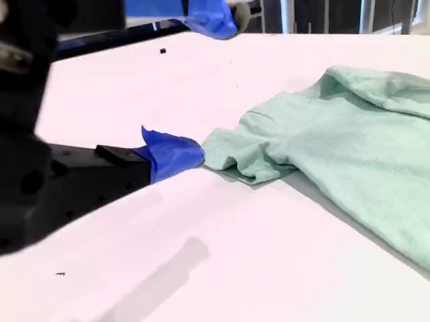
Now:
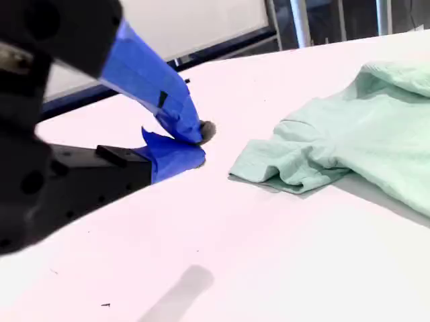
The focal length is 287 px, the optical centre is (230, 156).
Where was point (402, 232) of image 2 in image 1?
[326, 227]
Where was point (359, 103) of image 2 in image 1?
[319, 103]
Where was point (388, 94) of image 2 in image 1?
[345, 98]
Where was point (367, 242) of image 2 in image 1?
[297, 233]
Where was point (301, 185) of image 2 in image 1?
[254, 177]
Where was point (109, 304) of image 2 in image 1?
[64, 273]
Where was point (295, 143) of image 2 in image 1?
[255, 136]
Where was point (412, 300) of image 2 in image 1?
[319, 283]
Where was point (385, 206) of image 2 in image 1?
[319, 203]
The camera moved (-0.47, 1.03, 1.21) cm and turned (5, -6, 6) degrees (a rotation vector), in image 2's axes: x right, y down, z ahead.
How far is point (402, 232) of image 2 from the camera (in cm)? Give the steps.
In image 1: (326, 227)
Lens distortion: too large to triangulate
Depth by eye ≈ 12.4 cm
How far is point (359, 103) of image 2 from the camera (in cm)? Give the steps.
In image 1: (319, 103)
Lens distortion: small
With the camera's turn undone = (319, 103) rotated by (-5, 6, -6) degrees = (347, 116)
Disparity in y = 116 − 103 = 13 px
Pixels from centre = 116 − 156 = -40 px
Depth = (focal length × move down − pixels from centre × move ahead) / disparity = (287 × 1.03 − (-40) × 1.21) / 13 = (295.61 − (-48.4)) / 13 = 344.01 / 13 = 26.5 cm
